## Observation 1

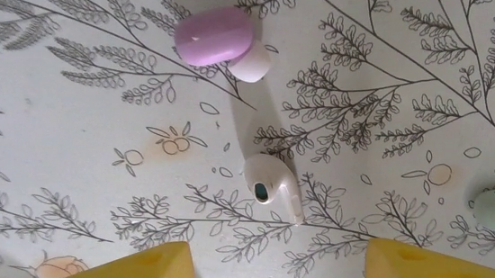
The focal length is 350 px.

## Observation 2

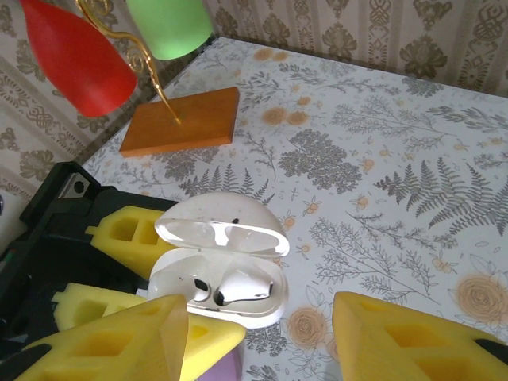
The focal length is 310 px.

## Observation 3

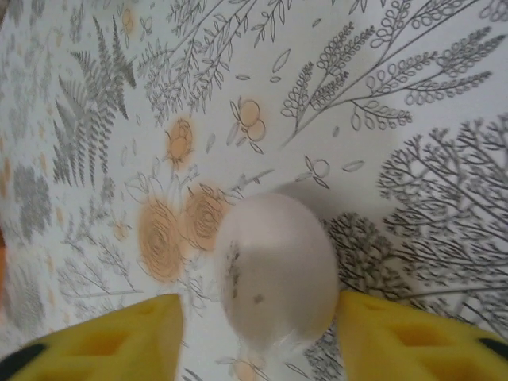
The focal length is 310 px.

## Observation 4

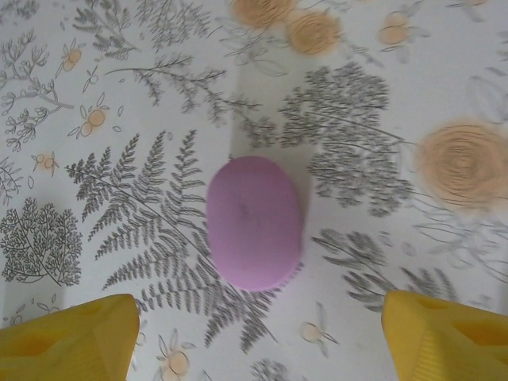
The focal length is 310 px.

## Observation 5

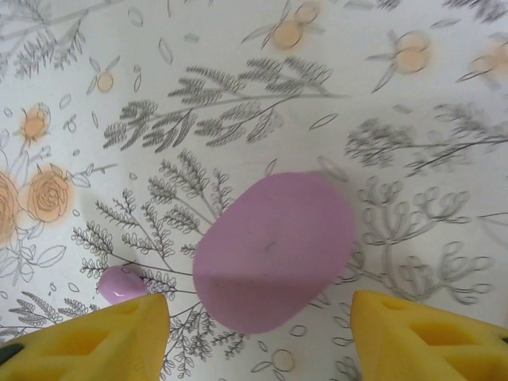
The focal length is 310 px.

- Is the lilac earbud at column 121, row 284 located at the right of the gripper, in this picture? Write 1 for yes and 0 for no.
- 0
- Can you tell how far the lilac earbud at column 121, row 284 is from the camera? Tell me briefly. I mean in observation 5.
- Depth: 13.7 cm.
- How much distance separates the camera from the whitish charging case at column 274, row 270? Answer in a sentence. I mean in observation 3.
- I'd estimate 8.4 cm.
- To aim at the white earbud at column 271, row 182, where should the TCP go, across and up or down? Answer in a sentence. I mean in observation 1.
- Move the gripper 0.2 cm left and 0.2 cm up.
